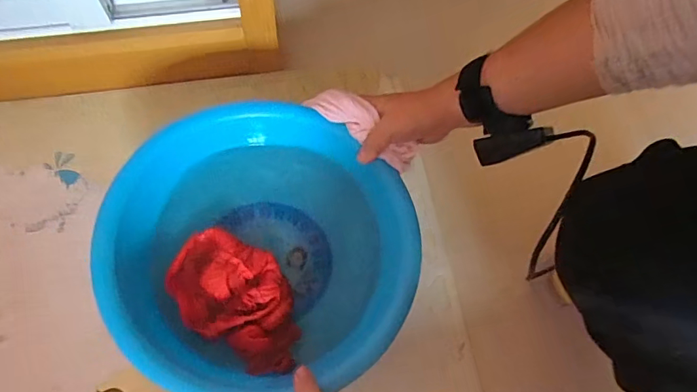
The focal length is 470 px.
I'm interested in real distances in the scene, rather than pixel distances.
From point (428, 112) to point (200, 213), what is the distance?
0.29 m

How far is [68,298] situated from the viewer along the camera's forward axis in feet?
1.91

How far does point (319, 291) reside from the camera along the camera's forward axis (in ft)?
1.86

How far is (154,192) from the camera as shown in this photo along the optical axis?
52.1 centimetres

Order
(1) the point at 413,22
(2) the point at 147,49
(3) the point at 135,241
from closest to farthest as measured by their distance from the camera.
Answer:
(3) the point at 135,241 < (2) the point at 147,49 < (1) the point at 413,22

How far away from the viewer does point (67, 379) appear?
542 millimetres

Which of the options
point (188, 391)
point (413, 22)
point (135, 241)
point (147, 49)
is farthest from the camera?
point (413, 22)

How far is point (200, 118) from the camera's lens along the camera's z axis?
20.90 inches

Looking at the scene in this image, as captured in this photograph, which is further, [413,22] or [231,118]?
[413,22]

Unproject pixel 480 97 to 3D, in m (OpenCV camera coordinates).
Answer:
(0.133, -0.100, 0.487)

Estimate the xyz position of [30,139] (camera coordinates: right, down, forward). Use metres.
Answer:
(-0.446, -0.079, 0.649)

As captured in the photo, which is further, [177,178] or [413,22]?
[413,22]

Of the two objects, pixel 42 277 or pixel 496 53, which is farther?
pixel 42 277

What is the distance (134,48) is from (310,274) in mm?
382

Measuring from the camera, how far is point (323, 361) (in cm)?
48.9

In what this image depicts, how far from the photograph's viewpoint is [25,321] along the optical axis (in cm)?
56.5

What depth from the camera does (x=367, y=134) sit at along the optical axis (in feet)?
1.76

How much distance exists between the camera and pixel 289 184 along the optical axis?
1.949 ft

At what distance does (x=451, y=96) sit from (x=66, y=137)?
531 millimetres

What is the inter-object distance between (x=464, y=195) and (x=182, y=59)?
0.44 meters

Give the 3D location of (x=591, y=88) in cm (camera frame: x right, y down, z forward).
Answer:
(20.3, -9.0, 40.9)

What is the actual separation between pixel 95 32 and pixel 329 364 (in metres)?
0.51

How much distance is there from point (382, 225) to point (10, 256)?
0.48 metres
